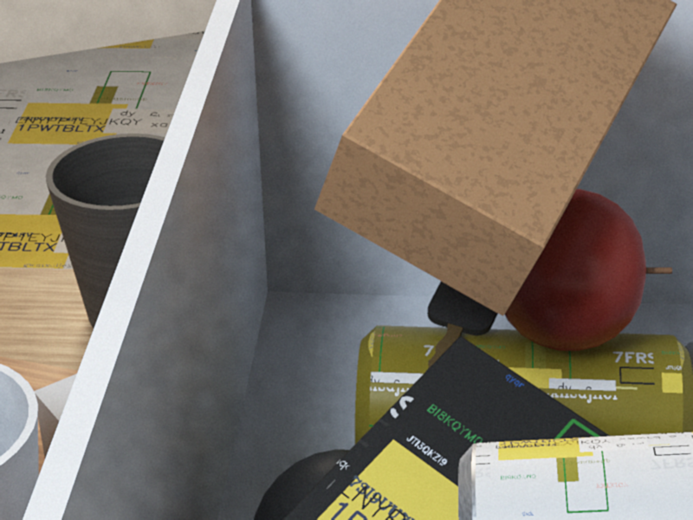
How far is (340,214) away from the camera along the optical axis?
1.729 ft

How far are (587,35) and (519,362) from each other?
0.418 feet

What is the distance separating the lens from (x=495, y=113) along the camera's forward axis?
521mm

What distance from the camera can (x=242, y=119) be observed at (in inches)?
25.30

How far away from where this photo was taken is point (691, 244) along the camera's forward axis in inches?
27.80

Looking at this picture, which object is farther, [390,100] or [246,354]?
[246,354]

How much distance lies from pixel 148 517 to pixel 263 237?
0.875 feet

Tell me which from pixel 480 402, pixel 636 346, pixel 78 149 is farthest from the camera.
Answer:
pixel 78 149

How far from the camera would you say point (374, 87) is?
0.674m

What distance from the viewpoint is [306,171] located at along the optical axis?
2.300 ft

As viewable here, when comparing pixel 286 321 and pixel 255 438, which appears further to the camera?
pixel 286 321

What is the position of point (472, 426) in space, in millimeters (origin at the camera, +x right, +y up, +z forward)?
(41, -54, 487)

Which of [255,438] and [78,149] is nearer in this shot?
[255,438]

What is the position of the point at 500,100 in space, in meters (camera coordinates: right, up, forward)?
(0.053, 0.055, 0.525)

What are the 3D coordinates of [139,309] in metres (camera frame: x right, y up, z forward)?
(-0.061, -0.015, 0.449)

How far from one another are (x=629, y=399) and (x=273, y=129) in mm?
214

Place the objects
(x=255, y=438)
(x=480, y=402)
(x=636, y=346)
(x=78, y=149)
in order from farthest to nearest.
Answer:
(x=78, y=149) > (x=255, y=438) > (x=636, y=346) > (x=480, y=402)

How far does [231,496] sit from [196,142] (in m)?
0.162

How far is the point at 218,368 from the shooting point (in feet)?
1.961

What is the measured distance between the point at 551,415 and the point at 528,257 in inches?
2.06

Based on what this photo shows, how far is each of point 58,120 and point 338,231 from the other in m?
2.137

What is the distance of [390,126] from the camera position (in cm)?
50.5

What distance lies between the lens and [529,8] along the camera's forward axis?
1.824 ft
